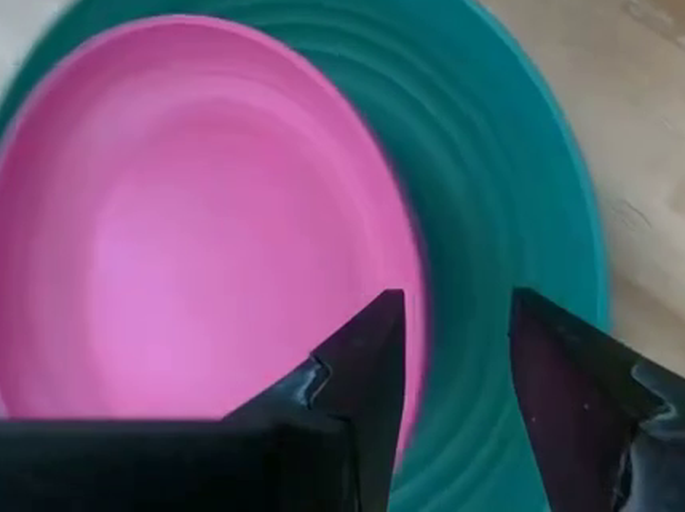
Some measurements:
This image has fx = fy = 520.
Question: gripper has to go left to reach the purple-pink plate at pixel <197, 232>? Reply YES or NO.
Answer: YES.

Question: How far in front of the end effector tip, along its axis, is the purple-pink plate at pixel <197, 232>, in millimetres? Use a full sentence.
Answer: The remaining forward travel before the fingers are even with the purple-pink plate at pixel <197, 232> is 80 mm.

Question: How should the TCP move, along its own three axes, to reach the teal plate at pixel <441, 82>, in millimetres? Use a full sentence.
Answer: Measured from the fingertips in the gripper frame, the teal plate at pixel <441, 82> lies 2 mm to the left, 41 mm up and 80 mm forward.

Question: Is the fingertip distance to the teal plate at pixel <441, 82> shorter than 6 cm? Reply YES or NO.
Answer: NO.

